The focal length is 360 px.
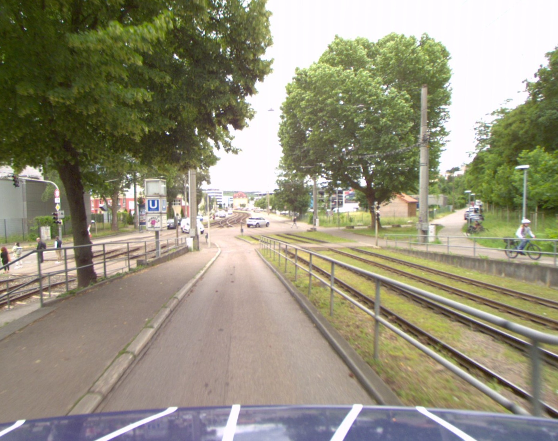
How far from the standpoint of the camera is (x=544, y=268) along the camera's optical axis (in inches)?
517

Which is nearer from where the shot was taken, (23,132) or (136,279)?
(23,132)

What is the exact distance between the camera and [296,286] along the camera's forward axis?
9.45 meters

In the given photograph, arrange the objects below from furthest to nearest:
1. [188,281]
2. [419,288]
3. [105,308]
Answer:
[419,288], [188,281], [105,308]

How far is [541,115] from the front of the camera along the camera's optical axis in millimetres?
38575

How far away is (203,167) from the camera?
375 inches

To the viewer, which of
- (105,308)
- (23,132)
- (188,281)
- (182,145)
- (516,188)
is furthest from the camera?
(516,188)

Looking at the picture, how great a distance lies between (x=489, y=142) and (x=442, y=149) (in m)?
47.0

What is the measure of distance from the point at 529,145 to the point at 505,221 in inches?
491

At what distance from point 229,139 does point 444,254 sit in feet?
45.5

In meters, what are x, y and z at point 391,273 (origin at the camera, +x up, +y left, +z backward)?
(-2.41, -4.97, -16.98)

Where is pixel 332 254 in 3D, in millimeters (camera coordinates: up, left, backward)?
(-2265, -3313, -24201)

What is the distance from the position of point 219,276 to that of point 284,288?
3.24 meters

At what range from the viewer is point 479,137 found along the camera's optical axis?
7770 centimetres

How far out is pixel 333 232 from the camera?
4330cm

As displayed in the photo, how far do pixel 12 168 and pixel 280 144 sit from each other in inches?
1503

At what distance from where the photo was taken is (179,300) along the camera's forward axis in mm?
7254

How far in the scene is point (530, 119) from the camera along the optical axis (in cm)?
4380

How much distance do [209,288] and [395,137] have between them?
2722 cm

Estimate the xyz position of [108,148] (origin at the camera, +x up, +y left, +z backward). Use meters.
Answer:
(1.98, 4.70, -9.37)

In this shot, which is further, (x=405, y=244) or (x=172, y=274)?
(x=405, y=244)

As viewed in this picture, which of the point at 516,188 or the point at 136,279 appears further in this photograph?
the point at 516,188

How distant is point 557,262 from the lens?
15095 millimetres
